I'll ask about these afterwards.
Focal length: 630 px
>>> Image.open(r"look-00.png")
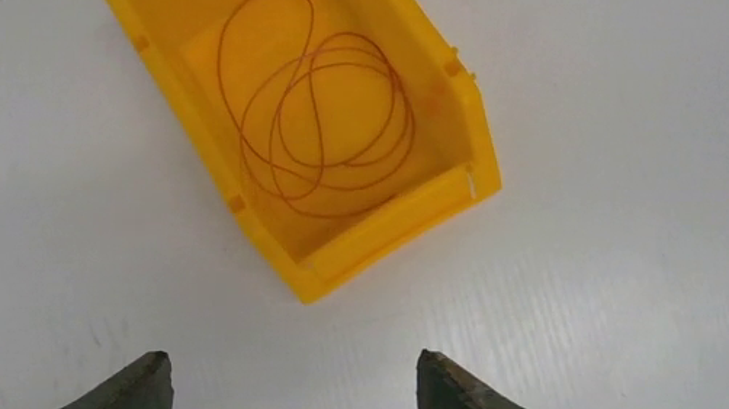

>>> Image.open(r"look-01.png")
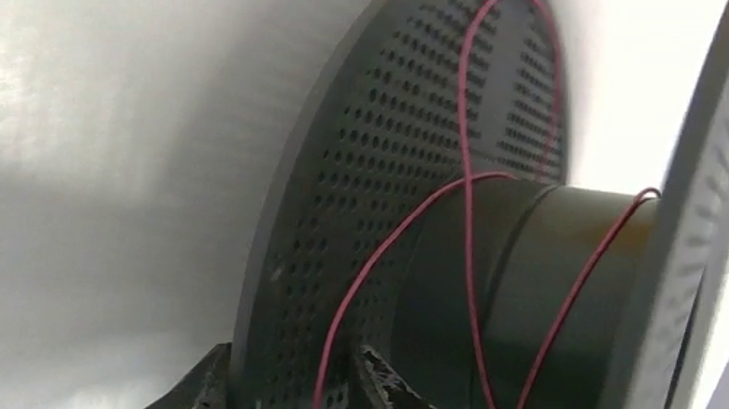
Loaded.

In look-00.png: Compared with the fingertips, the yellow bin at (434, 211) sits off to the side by 7 cm right.
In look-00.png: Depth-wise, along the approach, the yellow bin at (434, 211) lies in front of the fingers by 16 cm.
